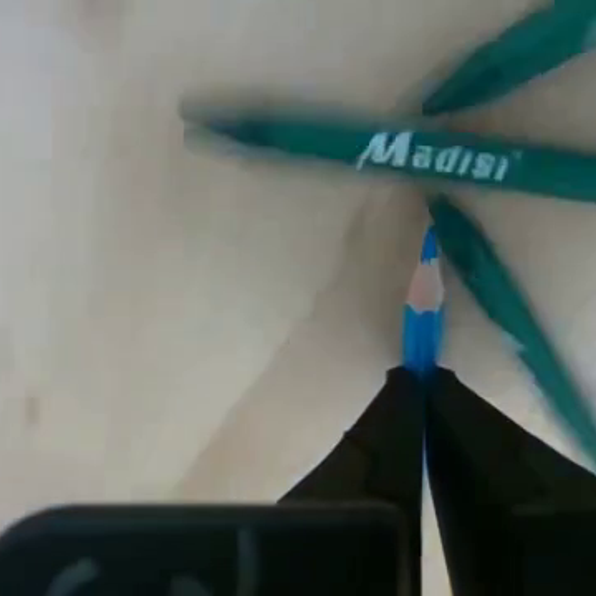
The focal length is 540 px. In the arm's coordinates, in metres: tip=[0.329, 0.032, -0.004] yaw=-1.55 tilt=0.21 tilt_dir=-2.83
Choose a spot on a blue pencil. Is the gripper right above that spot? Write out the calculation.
Blue pencil: at (418, 315)
Spot straight below the gripper: (419, 379)
Offset right in the image: about -0.002 m
Offset up in the image: about 0.019 m
Image right, in the arm's axes = (cos(yaw), sin(yaw)) = (cos(-1.55), sin(-1.55)) = (0.021, -1.000)
Image up, in the arm's axes = (-sin(yaw), cos(yaw)) = (1.000, 0.021)
Move = offset right * image right + offset up * image up = -0.002 * (0.021, -1.000) + 0.019 * (1.000, 0.021) = (0.019, 0.002) m
Goal = tip + move = (0.329, 0.032) + (0.019, 0.002) = (0.348, 0.034) m
Distance to move = sqrt(0.019^2 + 0.002^2) = 0.019 m
Lined up (within 0.02 m)? 0.019 < 0.02, so yes
